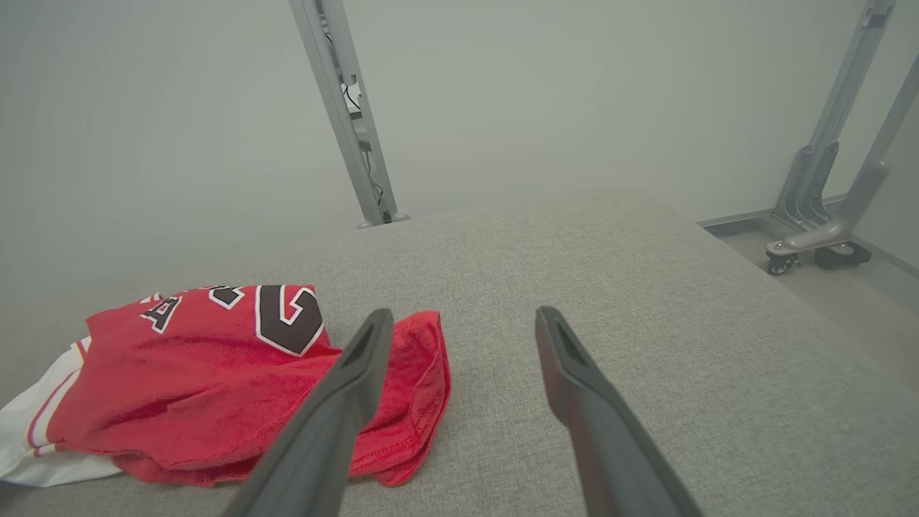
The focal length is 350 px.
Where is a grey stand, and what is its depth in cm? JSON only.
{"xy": [362, 159], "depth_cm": 67.2}
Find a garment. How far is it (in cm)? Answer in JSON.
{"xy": [209, 357], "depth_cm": 21.7}
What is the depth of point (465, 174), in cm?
71.5
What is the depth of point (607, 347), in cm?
24.4
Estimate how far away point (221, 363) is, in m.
0.22
